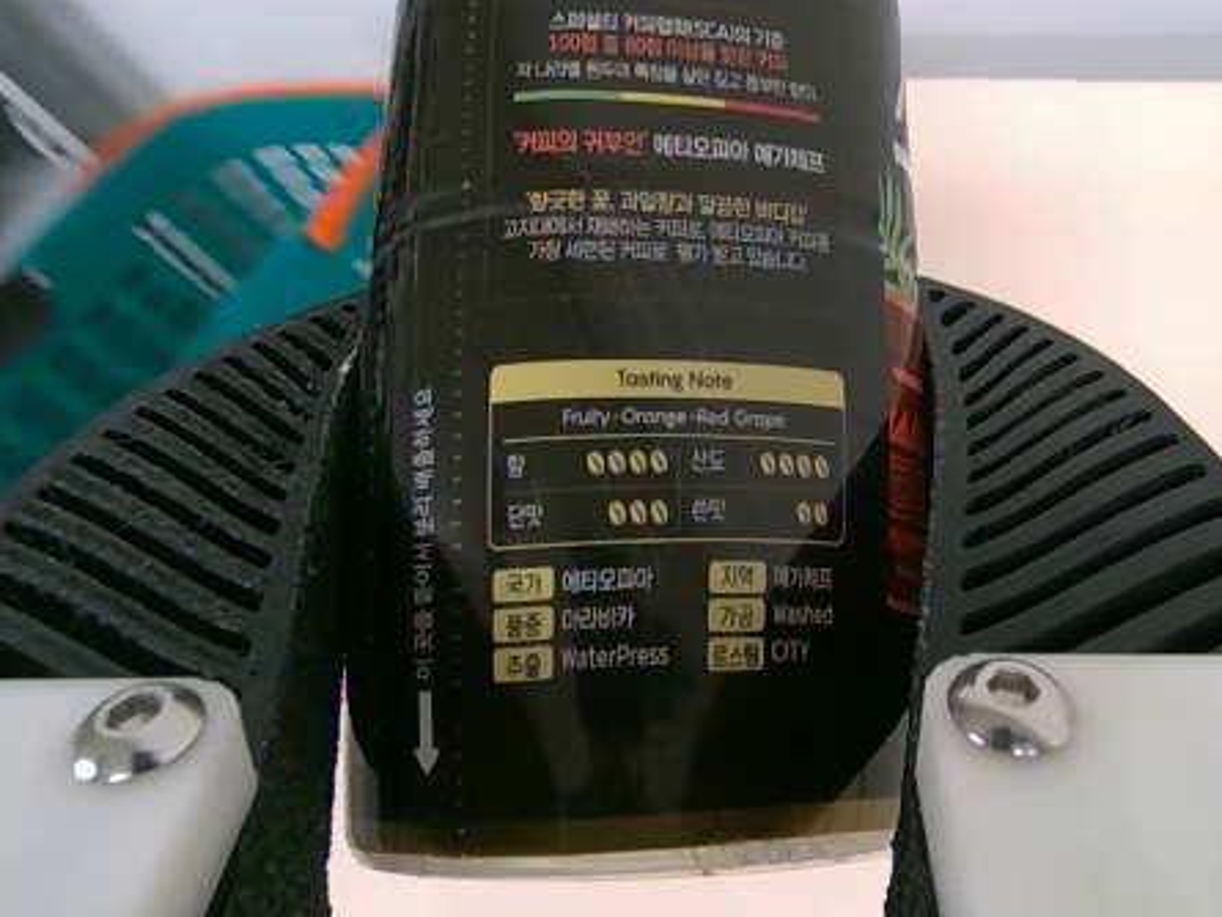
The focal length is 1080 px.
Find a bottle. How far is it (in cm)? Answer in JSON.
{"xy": [635, 569], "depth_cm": 8.8}
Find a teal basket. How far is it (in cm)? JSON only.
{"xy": [185, 248], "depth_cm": 73.8}
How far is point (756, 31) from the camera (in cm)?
10.2
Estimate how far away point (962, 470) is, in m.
0.092
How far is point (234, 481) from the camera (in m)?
0.089
